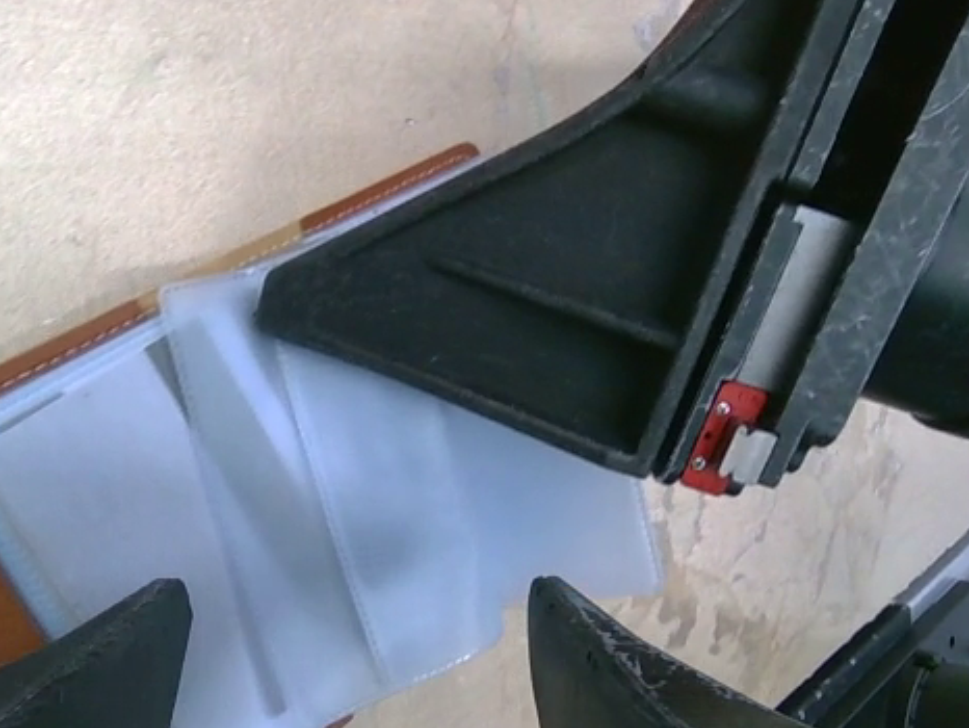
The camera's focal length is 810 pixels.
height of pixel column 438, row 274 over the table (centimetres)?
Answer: 5.2 centimetres
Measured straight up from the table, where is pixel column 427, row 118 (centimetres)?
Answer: 0.0 centimetres
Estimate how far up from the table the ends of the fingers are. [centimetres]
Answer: 3.5 centimetres
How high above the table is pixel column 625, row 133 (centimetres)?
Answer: 7.7 centimetres
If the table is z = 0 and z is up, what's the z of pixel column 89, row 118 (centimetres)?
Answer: 0.0 centimetres
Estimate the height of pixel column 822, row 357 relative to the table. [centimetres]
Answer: 9.8 centimetres
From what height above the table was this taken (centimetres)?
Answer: 15.7 centimetres
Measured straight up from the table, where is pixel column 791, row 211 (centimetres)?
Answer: 9.5 centimetres
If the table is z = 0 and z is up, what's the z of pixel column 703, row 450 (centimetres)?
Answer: 8.1 centimetres
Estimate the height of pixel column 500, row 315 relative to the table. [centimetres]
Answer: 5.9 centimetres
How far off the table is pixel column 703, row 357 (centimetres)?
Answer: 8.3 centimetres
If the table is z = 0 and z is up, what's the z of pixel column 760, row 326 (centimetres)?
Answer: 8.9 centimetres
